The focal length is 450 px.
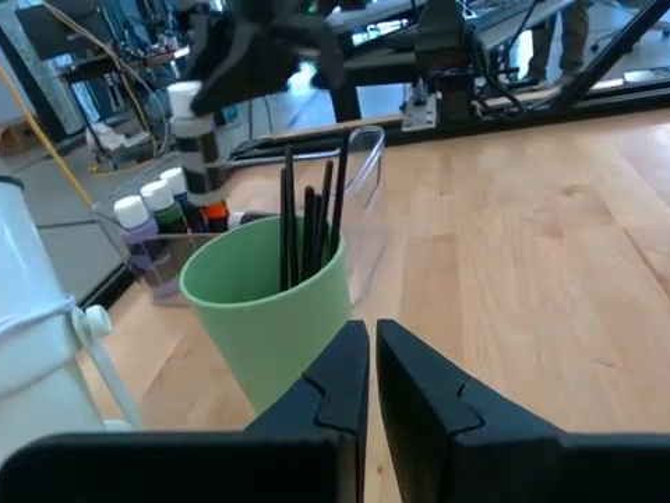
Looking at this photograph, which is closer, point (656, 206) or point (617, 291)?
point (617, 291)

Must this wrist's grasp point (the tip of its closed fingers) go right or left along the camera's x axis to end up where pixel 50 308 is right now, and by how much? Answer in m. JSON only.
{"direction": "left", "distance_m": 0.145}

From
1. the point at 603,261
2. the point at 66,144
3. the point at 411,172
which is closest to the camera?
the point at 603,261

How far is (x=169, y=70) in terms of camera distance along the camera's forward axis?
444.9 centimetres

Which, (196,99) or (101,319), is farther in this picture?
(196,99)

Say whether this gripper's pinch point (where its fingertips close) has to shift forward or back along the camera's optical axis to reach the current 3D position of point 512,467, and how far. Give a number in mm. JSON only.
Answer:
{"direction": "back", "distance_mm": 66}

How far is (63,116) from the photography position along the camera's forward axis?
4.532 meters

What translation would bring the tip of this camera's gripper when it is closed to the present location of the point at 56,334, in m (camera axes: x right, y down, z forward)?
(-0.144, 0.020, 0.106)

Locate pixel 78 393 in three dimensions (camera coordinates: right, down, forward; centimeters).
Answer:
(-13.2, 7.3, 22.8)

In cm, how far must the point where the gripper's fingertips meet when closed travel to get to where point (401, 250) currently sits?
33.9

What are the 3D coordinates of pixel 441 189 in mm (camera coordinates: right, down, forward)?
(127, -74, 541)

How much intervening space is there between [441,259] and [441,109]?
36.2 centimetres

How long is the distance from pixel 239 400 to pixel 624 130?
570mm

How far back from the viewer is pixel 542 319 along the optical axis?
325 millimetres

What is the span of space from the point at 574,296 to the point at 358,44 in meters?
0.984

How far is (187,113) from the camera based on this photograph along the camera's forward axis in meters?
0.353

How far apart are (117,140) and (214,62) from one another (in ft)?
14.749

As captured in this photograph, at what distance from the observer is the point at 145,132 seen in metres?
4.396

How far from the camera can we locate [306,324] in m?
0.213

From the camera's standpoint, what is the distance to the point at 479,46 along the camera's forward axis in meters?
0.640

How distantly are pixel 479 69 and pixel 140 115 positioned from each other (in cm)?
436.6

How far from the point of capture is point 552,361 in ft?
0.955

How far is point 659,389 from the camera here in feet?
0.850

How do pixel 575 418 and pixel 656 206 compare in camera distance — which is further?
pixel 656 206

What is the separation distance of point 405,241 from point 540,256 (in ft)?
0.415

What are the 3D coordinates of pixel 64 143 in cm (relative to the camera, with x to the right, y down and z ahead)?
(-286.0, -114.4, 469.4)

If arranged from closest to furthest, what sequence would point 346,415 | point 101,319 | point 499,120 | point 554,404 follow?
point 346,415 → point 101,319 → point 554,404 → point 499,120
